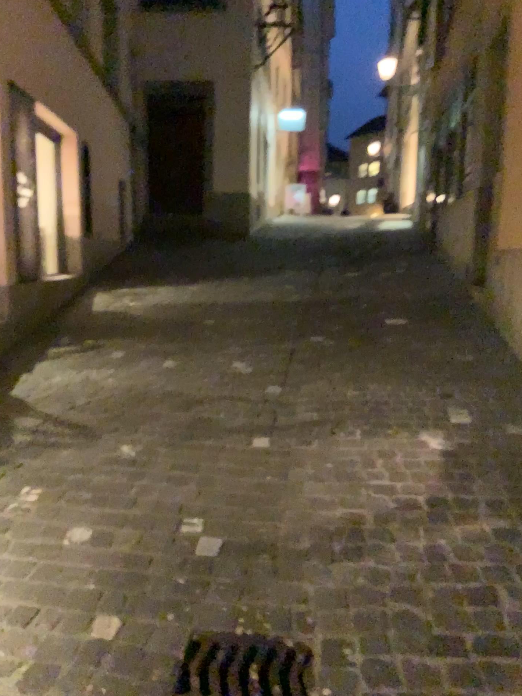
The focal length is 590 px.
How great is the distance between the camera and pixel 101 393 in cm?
349

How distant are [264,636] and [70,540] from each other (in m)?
0.81

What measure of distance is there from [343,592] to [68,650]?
0.84 m

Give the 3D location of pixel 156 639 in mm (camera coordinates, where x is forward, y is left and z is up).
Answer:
(1732, 305, -849)

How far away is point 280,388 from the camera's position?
3657 mm

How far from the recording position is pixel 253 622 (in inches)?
71.6

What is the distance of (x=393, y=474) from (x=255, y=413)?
0.95 meters

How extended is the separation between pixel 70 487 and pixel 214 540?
709 mm

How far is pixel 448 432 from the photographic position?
2.99 metres

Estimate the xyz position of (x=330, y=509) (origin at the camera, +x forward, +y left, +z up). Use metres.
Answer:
(2.37, -0.28, -0.65)

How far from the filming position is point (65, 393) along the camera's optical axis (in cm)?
347

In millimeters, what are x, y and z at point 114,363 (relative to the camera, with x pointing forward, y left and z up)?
(4023, 992, -107)

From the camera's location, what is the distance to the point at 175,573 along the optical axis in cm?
201

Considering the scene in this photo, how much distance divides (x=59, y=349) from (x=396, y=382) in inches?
93.5

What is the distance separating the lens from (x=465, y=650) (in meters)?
1.65

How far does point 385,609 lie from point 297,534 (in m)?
0.48

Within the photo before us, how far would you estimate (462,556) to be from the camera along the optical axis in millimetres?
2045

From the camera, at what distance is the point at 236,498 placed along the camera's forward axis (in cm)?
247
